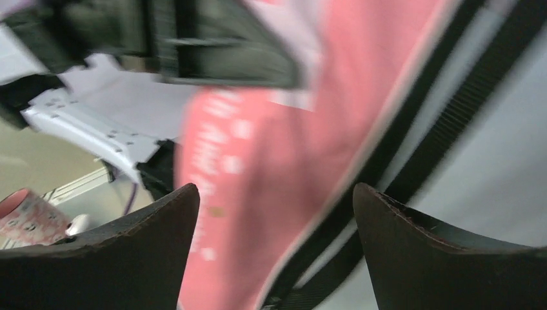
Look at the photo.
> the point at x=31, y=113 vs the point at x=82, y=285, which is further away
point at x=31, y=113
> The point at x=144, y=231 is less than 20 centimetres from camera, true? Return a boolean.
true
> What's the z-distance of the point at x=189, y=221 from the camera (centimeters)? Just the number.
13.5
